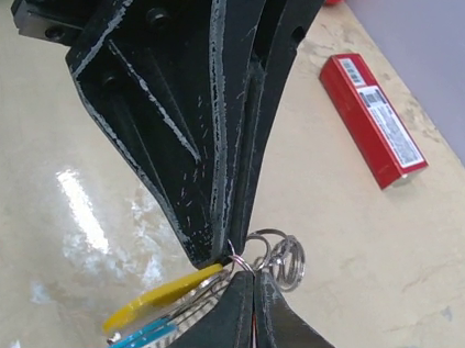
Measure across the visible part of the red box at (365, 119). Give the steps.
Real size ≈ 6.2 cm
Edge pixels: (349, 130), (391, 104)
Size in the image = √((391 − 349)² + (130 − 104)²) = 49 px
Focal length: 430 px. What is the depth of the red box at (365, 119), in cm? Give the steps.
Depth = focal length × real size / size in the image = 430 × 6.2 / 49 = 54.4 cm
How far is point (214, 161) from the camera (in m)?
0.137
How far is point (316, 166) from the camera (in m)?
0.533
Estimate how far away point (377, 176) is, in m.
0.549
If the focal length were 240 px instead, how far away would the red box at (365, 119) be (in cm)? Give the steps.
Depth = focal length × real size / size in the image = 240 × 6.2 / 49 = 30.4 cm
